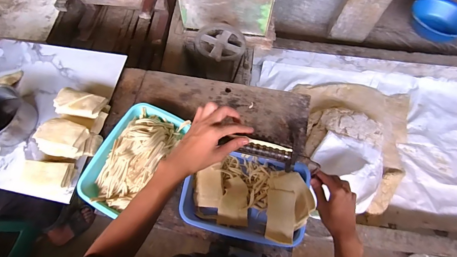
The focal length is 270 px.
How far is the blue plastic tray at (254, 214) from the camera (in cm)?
68.5
